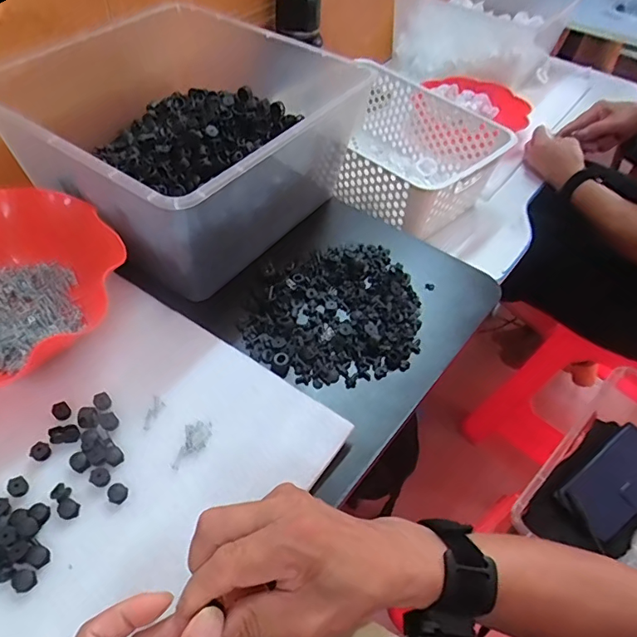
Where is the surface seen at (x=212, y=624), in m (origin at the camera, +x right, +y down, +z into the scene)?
(-0.054, 0.154, 0.233)

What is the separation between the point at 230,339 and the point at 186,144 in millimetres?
226

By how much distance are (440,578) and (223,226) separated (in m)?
0.325

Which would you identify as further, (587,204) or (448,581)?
(587,204)

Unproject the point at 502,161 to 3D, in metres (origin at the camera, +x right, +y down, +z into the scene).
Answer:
(0.285, -0.241, 0.796)

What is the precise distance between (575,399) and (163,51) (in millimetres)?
1234

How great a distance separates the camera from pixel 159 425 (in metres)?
0.382

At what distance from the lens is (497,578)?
0.299m

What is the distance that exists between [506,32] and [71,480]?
0.971 meters

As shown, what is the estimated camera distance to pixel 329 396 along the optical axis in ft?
1.409

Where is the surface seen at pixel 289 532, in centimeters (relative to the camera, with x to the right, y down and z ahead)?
(-1.5, 11.0, 24.2)

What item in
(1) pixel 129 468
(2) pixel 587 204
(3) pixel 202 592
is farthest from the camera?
(2) pixel 587 204

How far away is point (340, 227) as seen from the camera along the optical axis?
1.896ft

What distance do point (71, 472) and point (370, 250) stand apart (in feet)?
1.209

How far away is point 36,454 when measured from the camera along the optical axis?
0.354 meters

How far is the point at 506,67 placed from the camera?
90.7 cm

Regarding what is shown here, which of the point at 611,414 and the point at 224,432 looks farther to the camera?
the point at 611,414

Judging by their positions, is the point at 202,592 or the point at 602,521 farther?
the point at 602,521

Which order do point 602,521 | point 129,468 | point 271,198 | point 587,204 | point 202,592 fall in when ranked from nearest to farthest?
point 202,592 < point 129,468 < point 271,198 < point 602,521 < point 587,204

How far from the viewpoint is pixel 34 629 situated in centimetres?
28.4

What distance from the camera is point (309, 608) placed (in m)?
0.251

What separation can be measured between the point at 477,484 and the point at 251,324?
0.973 meters

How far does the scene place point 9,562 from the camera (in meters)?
0.302
